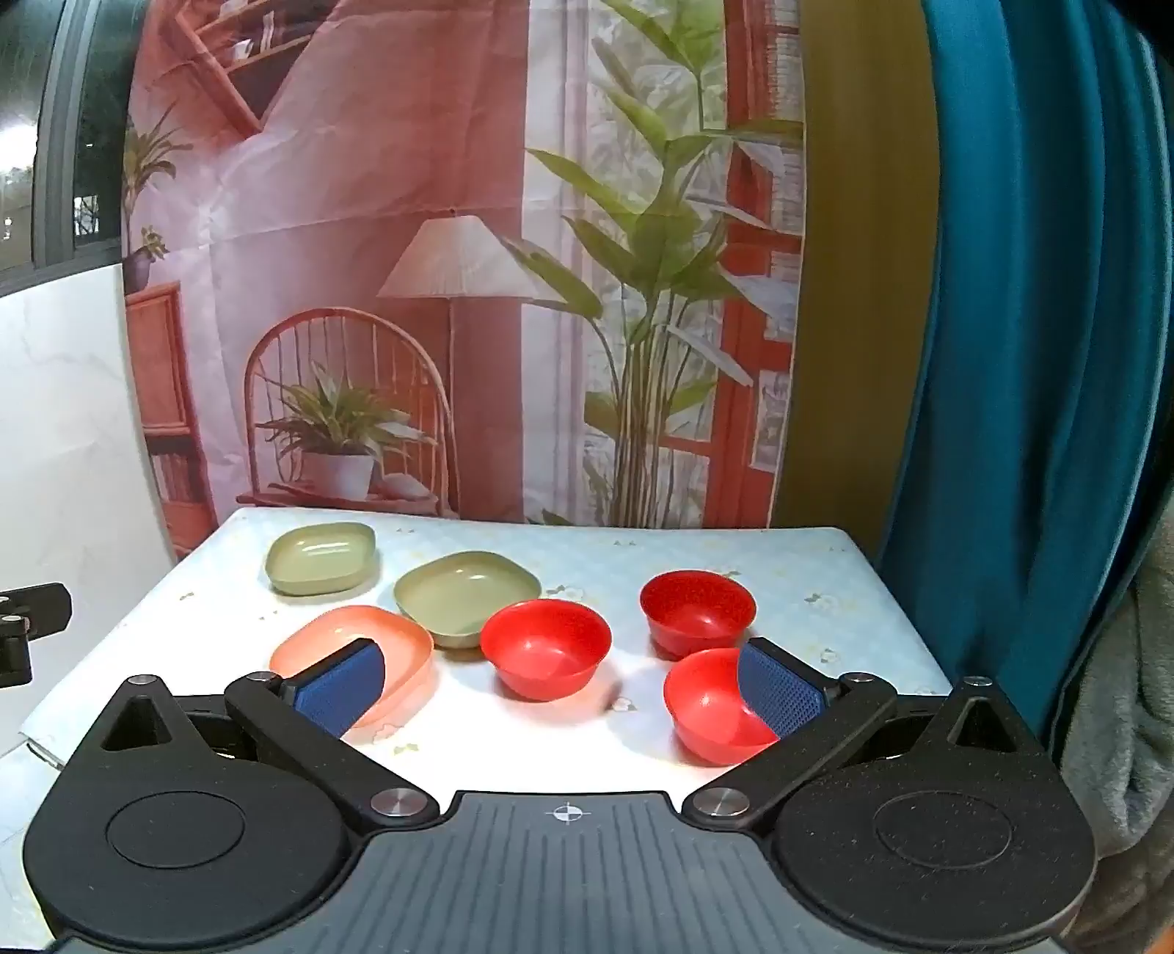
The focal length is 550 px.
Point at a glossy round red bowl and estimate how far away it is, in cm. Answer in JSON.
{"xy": [695, 610], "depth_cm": 56.6}
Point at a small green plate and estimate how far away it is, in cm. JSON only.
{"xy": [320, 558], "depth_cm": 69.1}
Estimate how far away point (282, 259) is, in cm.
75.6
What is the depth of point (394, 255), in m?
0.74
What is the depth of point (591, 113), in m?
0.61
